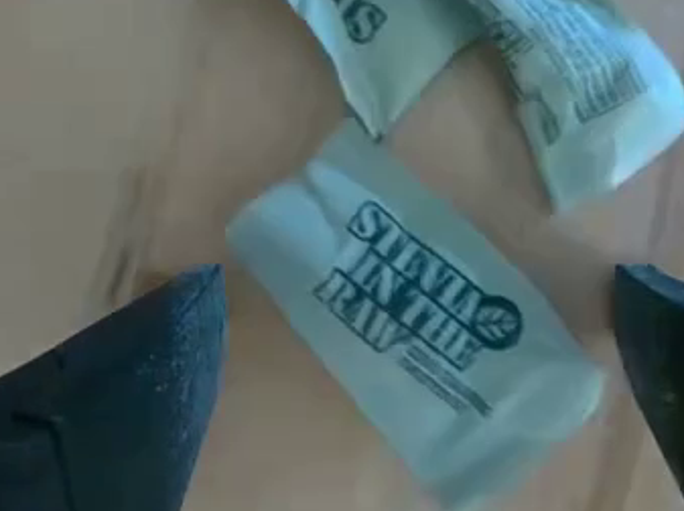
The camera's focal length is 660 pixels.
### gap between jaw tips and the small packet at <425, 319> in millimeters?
12 millimeters.

